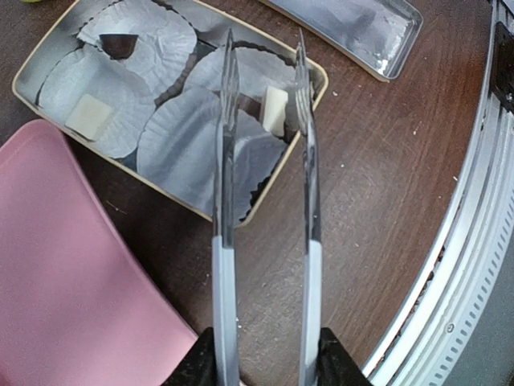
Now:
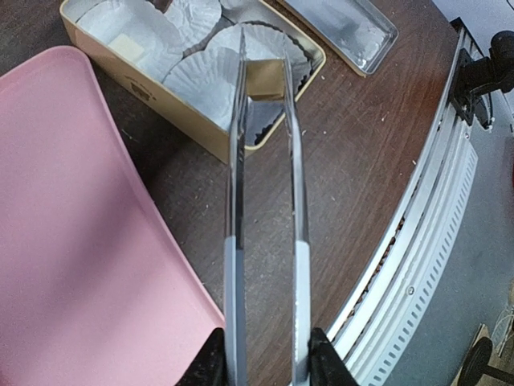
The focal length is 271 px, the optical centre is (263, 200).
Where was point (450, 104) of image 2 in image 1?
[493, 94]
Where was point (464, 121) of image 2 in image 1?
[510, 113]
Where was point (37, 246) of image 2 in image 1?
[50, 320]
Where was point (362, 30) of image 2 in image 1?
[378, 22]
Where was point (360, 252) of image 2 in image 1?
[390, 298]
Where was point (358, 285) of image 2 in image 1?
[389, 330]
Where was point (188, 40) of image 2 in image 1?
[161, 83]
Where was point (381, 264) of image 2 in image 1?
[416, 303]
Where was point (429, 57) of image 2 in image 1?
[462, 40]
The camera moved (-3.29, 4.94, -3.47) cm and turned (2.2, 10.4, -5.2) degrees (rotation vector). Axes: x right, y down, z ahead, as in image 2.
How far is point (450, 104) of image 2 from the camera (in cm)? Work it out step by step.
Match in image 1: (493, 94)
Lens distortion: too large to triangulate
Depth ≈ 34.8 cm
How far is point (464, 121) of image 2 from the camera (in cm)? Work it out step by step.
Match in image 1: (510, 113)
Lens distortion: too large to triangulate
Depth ≈ 35.4 cm
